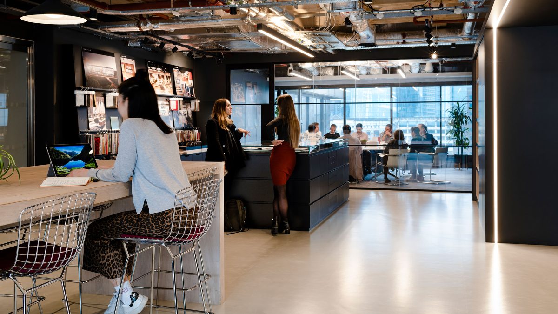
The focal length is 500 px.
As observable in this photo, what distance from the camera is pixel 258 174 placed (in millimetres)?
6348

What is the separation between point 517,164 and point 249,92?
641 centimetres

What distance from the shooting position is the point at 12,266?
2.37m

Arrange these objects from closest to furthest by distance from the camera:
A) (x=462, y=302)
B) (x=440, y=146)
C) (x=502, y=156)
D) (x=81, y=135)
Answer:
(x=462, y=302), (x=502, y=156), (x=81, y=135), (x=440, y=146)

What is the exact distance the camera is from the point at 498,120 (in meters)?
5.56

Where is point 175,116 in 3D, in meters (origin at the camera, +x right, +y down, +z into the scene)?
(-2.03, -0.80, 9.84)

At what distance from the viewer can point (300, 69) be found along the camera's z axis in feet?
34.9

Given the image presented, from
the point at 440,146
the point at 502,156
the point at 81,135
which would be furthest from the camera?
the point at 440,146

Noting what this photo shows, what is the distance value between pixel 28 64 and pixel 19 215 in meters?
5.66

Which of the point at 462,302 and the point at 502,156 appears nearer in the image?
the point at 462,302

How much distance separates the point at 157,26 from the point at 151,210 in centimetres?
476

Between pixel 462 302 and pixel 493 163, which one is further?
pixel 493 163

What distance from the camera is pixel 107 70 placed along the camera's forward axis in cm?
798

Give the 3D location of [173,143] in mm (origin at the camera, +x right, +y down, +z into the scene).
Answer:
(-661, -85, 3152)

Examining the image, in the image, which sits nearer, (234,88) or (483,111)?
(483,111)

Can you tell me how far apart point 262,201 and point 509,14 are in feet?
11.4

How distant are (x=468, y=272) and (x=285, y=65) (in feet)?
23.1

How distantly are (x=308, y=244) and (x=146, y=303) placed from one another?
223cm

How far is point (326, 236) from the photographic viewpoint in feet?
19.5

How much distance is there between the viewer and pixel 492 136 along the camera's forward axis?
5594 millimetres

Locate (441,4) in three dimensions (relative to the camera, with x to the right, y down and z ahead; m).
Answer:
(2.12, -1.98, 6.54)

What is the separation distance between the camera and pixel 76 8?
637 centimetres

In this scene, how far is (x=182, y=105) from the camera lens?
33.4ft
